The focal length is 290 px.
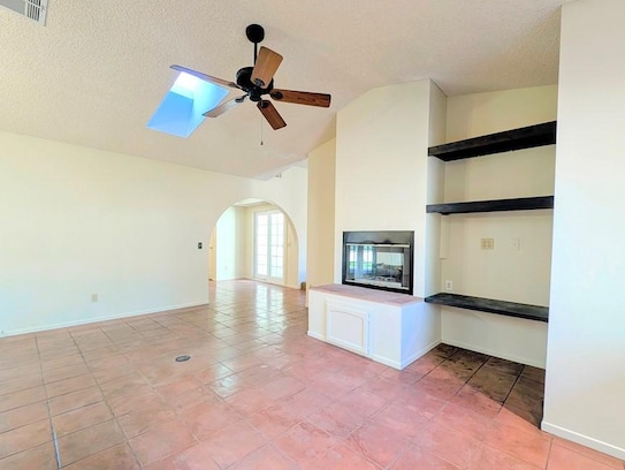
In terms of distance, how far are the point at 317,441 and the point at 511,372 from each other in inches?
83.4

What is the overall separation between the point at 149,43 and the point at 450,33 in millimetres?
2495

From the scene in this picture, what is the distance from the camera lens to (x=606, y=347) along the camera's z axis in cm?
172

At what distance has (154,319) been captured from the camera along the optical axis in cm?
451

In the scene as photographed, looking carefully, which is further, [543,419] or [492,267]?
[492,267]

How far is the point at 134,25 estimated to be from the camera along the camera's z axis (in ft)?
7.78

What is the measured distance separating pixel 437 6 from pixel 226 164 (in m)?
4.14

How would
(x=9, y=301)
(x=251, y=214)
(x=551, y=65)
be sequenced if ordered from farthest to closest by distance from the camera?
(x=251, y=214) > (x=9, y=301) > (x=551, y=65)

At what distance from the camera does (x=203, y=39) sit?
2547 millimetres

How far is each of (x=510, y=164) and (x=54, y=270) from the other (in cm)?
590

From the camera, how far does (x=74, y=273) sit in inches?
166

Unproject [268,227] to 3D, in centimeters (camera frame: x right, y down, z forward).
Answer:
(-129, -19, 853)

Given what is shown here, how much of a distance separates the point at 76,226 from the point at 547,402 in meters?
5.68

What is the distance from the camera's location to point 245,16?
2.31m

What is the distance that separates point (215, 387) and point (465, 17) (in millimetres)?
3507

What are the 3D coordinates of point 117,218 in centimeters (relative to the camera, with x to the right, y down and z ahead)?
(-306, -24, 461)

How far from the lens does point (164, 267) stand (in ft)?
16.7

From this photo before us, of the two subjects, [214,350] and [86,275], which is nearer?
[214,350]

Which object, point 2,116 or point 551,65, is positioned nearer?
point 551,65

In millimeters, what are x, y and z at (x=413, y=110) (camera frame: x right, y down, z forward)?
(1097, -1338, 3193)

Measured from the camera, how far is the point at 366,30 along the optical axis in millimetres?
2382

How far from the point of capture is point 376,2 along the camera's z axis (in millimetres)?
2079

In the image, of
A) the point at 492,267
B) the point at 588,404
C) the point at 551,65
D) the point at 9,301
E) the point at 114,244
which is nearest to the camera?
the point at 588,404
